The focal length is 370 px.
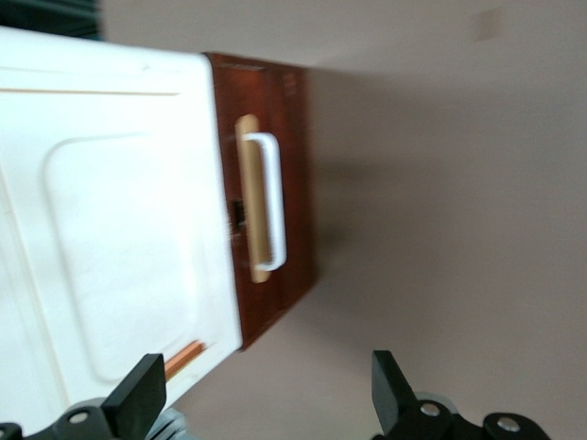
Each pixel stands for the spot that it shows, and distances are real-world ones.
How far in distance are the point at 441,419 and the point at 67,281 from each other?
26.7cm

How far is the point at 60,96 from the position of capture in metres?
0.249

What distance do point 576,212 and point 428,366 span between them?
0.983ft

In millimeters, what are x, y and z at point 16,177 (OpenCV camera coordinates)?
(-175, -27, 230)

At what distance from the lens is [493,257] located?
472 mm

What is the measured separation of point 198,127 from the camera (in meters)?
0.365

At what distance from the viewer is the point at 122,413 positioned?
11.1 cm

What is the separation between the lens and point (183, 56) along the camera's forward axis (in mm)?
343

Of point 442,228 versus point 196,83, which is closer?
point 196,83

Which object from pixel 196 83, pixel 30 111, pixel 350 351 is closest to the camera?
pixel 30 111

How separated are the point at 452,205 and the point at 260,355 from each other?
479mm

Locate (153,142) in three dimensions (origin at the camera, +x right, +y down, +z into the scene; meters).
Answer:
(-0.123, -0.068, 0.321)

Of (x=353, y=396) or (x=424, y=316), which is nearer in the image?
(x=424, y=316)

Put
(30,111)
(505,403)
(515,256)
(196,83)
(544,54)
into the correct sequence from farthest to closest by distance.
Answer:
(505,403), (515,256), (544,54), (196,83), (30,111)

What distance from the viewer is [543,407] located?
49.4 cm

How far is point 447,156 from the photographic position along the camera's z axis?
0.466 metres

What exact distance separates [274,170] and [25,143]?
0.249m

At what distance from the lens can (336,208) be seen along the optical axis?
22.16 inches

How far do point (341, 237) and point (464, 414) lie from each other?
0.331 m

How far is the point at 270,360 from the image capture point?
0.729m

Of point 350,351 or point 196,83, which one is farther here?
point 350,351

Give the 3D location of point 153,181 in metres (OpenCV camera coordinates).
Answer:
(-0.124, -0.034, 0.326)

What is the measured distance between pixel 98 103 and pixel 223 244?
19.3cm
